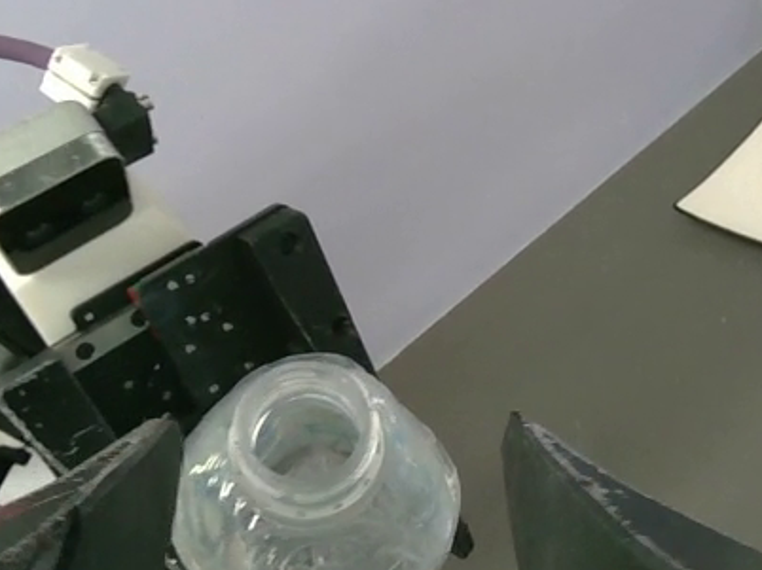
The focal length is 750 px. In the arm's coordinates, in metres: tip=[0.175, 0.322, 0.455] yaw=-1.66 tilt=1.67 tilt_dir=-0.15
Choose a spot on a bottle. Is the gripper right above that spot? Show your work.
Bottle: pixel (317, 497)
Where the gripper would land: (358, 448)
Error right in the image ≈ -0.009 m
Error up in the image ≈ -0.009 m
Image right, in the arm's axes = (cos(yaw), sin(yaw)) = (cos(-1.66), sin(-1.66)) = (-0.089, -0.996)
Image up, in the arm's axes = (-sin(yaw), cos(yaw)) = (0.996, -0.089)
Move = error right × image right + error up × image up = -0.009 × (-0.089, -0.996) + (-0.009) × (0.996, -0.089) = (-0.008, 0.010) m
Goal = tip + move = (0.175, 0.322) + (-0.008, 0.010) = (0.167, 0.332) m
Distance to move = √((-0.008)² + 0.010²) = 0.013 m
Lined up (within 0.02 m)? 0.013 < 0.02, so yes
